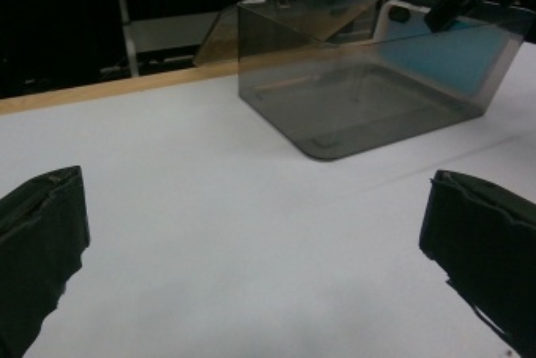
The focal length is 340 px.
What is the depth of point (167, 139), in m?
0.33
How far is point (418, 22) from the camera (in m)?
0.40
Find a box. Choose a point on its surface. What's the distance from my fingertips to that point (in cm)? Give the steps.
Where the fingertips would meet: at (251, 191), depth ~ 11.4 cm
Box: at (328, 114), depth ~ 26.7 cm
Ahead = object depth - fingertip depth = 26.7 - 11.4 = 15.3 cm
Right of the fingertips ~ 7.3 cm
Down from the fingertips ~ -5.0 cm
Distance = sqrt(ahead**2 + right**2 + down**2) = sqrt(15.3**2 + 7.3**2 + (-5.0)**2) = 17.7 cm
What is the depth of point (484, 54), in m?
0.30
